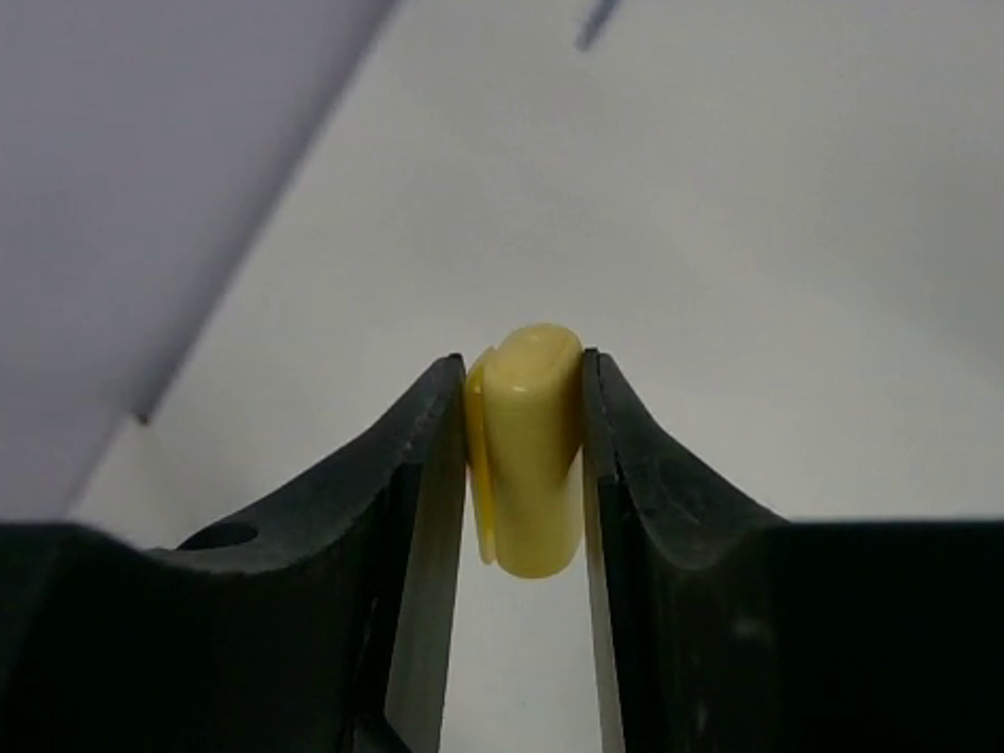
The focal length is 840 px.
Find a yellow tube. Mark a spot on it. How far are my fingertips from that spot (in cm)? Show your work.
Where the fingertips would meet: pixel (525, 374), depth ≈ 14.9 cm
Yellow tube: pixel (524, 430), depth ≈ 13.6 cm
Forward = object depth - fingertip depth = 13.6 - 14.9 = -1.3 cm
Right of the fingertips ≈ 0.0 cm
Down from the fingertips ≈ 0.7 cm
Distance = sqrt(forward^2 + right^2 + down^2) = sqrt((-1.3)^2 + 0.0^2 + 0.7^2) = 1.5 cm
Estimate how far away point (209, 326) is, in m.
0.64
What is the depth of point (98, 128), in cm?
58.5
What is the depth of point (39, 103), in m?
0.55
